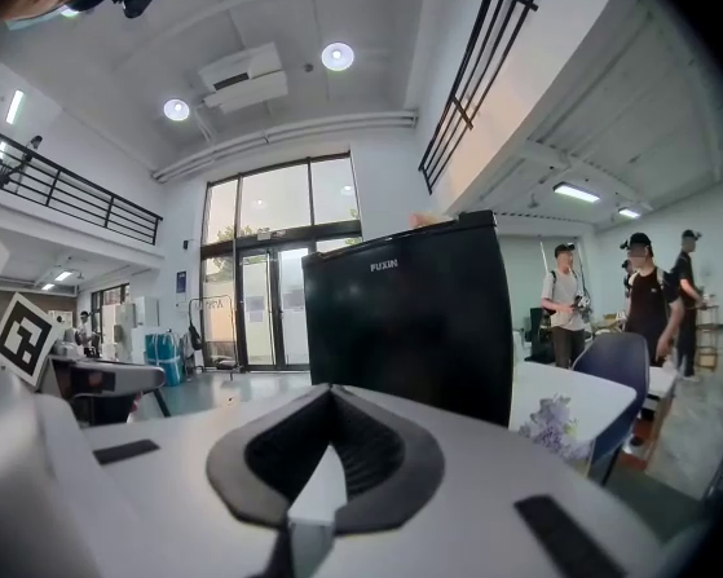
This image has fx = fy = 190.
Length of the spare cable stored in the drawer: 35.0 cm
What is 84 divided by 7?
12
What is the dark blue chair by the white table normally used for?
Sitting on
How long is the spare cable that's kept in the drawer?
35.0 cm
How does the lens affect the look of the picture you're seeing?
It is a wide-angle view with strong fisheye distortion that bends straight lines.
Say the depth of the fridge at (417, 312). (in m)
0.3 metres
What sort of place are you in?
A large indoor workspace with a high ceiling
